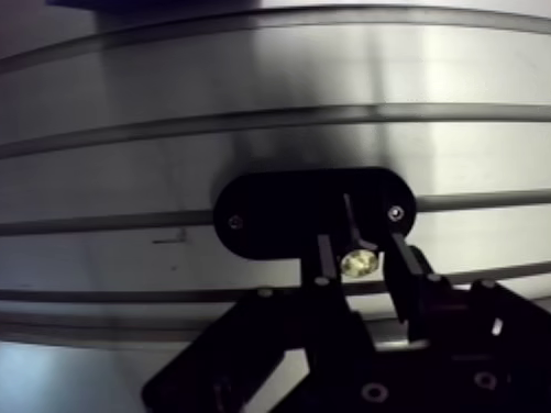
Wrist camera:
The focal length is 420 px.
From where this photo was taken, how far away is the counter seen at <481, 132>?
Close to 20.3 centimeters.
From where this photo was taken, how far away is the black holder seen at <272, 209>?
Close to 21.1 centimeters.
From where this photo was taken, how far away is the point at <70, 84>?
Close to 19.9 centimeters.
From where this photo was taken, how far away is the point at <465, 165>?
Close to 20.9 centimeters.
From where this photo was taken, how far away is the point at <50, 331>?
Close to 25.3 centimeters.
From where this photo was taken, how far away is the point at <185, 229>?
Close to 22.7 centimeters.
